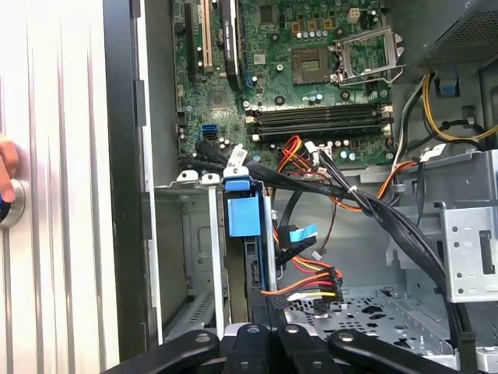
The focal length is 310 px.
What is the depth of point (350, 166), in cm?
35.5
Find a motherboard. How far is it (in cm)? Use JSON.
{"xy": [272, 70], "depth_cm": 35.9}
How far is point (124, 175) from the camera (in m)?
0.202
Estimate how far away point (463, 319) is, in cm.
20.2
